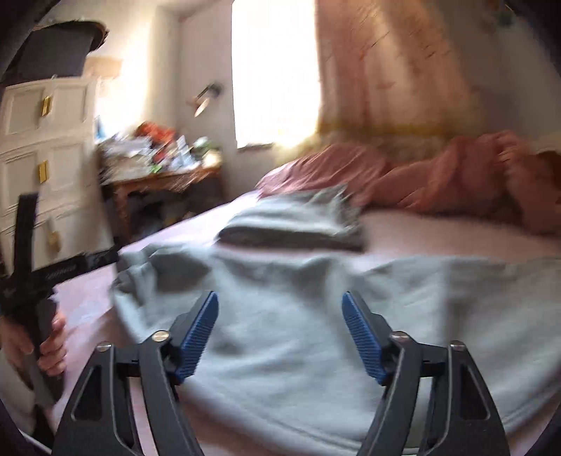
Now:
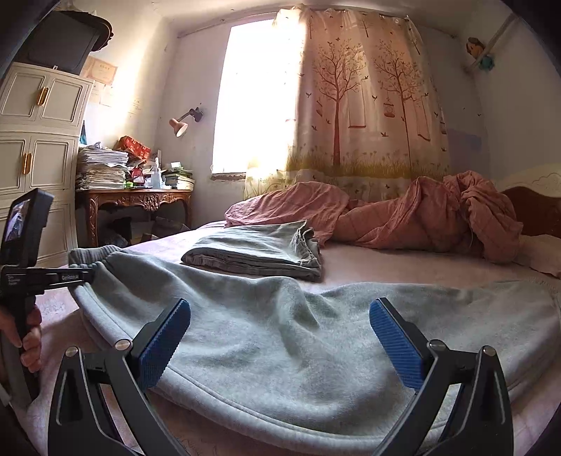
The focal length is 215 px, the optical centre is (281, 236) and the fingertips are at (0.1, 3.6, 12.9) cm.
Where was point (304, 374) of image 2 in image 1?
[361, 374]
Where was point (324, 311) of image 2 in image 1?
[375, 292]
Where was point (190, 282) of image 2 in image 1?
[224, 267]
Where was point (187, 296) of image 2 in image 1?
[222, 282]
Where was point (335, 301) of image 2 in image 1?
[384, 279]
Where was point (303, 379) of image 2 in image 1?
[361, 382]
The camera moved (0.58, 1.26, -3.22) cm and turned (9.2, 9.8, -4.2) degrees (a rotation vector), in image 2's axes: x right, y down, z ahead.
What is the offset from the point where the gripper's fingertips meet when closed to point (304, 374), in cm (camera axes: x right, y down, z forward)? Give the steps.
Same point in image 1: (361, 374)
Lens distortion: too large to triangulate
Depth ≈ 15.4 cm
Right of the camera ≈ 2.0 cm
Down from the camera ≈ 11.6 cm
Offset = (right, down, depth) − fingertips = (2.0, 11.6, 15.4) − (0.1, 3.6, 12.9) = (1.9, 8.0, 2.5) cm
Would the fingertips close on that exact spot? no
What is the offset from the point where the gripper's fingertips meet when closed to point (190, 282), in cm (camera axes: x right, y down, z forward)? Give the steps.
Same point in image 1: (224, 267)
Lens distortion: too large to triangulate
Depth ≈ 29.8 cm
Right of the camera ≈ -13.7 cm
Down from the camera ≈ 6.9 cm
Offset = (right, down, depth) − fingertips = (-13.7, 6.9, 29.8) − (0.1, 3.6, 12.9) = (-13.8, 3.3, 16.9) cm
Would the fingertips close on that exact spot? no
